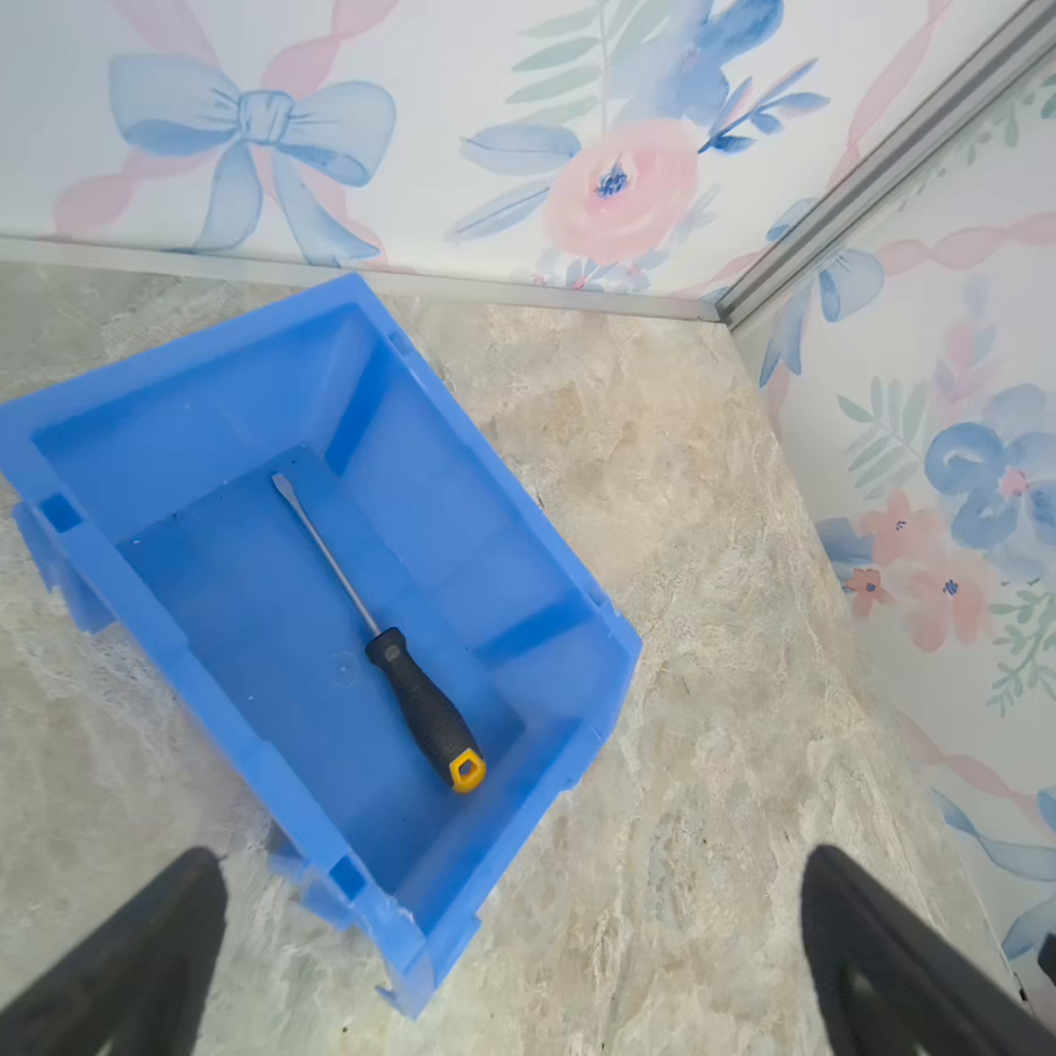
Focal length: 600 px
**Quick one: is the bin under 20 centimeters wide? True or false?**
true

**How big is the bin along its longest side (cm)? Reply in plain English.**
It's 23 centimeters long.

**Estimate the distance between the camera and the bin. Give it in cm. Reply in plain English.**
It's about 27 centimeters away.

